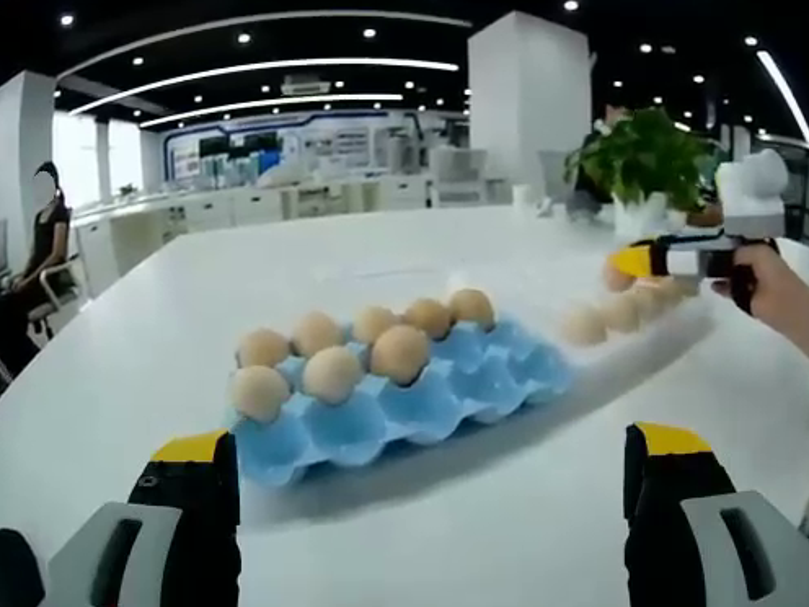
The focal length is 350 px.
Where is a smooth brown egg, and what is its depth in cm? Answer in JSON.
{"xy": [402, 346], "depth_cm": 23.2}
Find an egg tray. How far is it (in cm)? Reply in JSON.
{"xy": [481, 374], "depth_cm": 23.5}
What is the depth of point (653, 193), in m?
0.685
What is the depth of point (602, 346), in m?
0.255
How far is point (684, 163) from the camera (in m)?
0.637
